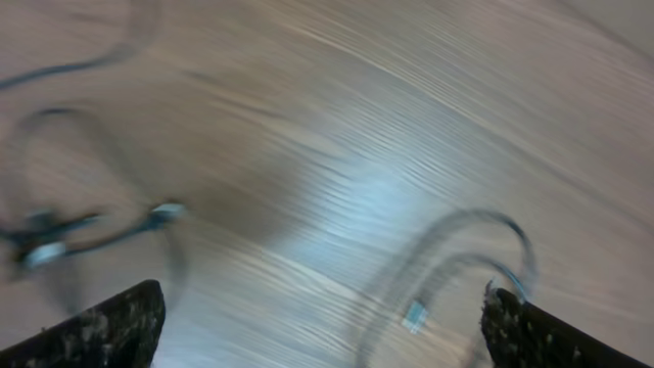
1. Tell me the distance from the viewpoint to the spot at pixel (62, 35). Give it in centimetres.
29.5 centimetres
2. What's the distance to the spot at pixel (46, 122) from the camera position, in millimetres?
294 millimetres
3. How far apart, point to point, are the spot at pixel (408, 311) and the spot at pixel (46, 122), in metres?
0.389 metres
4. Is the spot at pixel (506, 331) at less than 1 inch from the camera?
nope
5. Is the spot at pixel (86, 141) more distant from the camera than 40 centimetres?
nope
